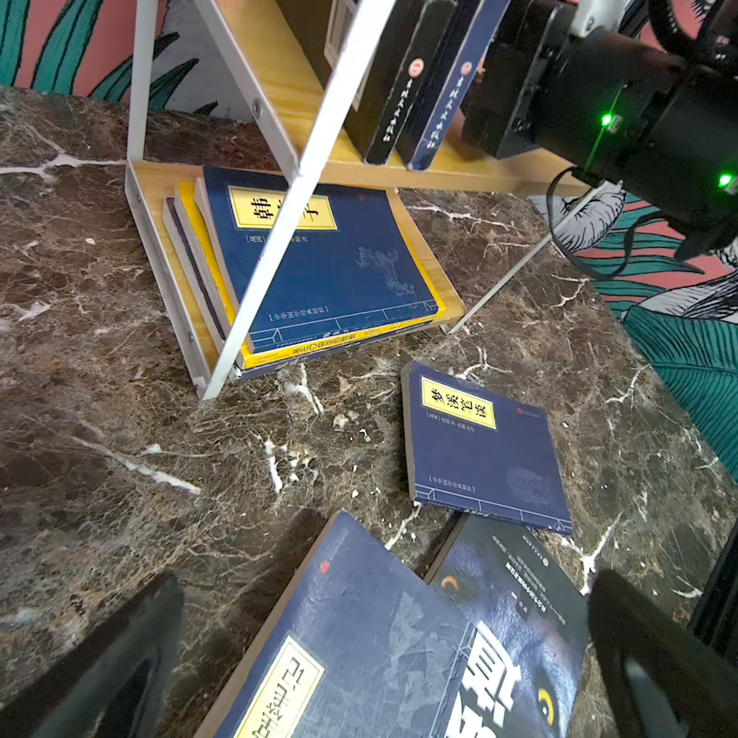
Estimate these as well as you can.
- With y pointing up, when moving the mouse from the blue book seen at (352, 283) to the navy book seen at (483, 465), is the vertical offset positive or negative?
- Negative
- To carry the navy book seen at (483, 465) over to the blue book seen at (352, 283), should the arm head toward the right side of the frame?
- No
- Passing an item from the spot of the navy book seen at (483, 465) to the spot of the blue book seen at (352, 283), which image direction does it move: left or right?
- Left
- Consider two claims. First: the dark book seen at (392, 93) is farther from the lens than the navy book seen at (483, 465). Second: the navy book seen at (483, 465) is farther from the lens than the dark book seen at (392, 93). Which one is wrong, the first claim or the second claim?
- The first claim
